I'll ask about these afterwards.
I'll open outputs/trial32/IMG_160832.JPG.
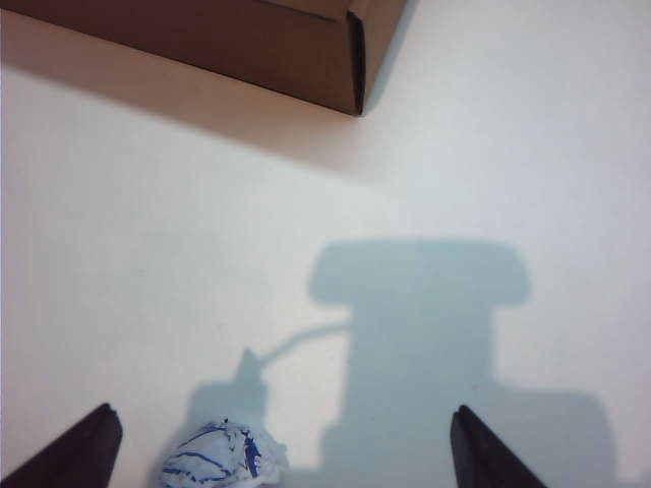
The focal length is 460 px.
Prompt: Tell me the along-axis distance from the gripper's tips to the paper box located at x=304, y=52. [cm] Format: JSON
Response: {"estimate_cm": 11.8}

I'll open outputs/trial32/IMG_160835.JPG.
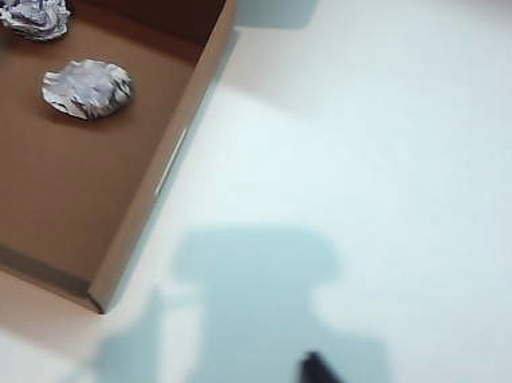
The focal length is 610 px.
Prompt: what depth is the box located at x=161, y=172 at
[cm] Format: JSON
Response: {"estimate_cm": 31.6}

